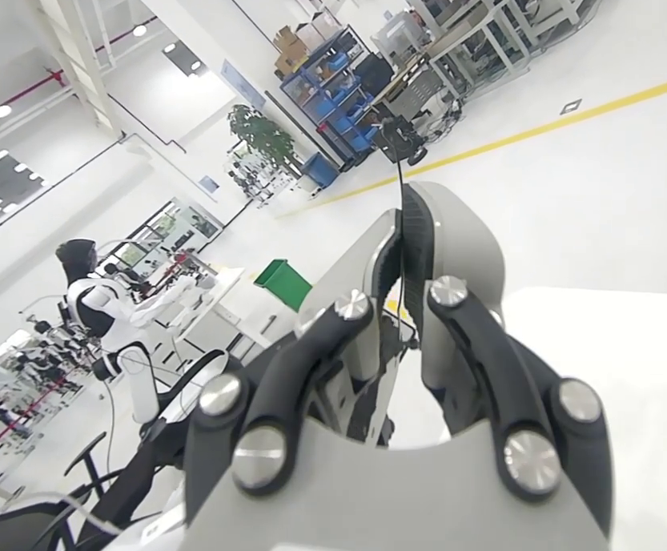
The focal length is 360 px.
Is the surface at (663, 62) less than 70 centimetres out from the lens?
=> No.
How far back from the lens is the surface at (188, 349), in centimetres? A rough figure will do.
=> Roughly 360 centimetres.
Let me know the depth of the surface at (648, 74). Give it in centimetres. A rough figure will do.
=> Roughly 153 centimetres.
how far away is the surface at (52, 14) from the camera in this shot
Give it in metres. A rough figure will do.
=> Roughly 6.75 metres.
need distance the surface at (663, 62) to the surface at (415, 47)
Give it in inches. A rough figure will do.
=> Roughly 107 inches.
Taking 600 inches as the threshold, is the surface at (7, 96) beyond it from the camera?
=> No.
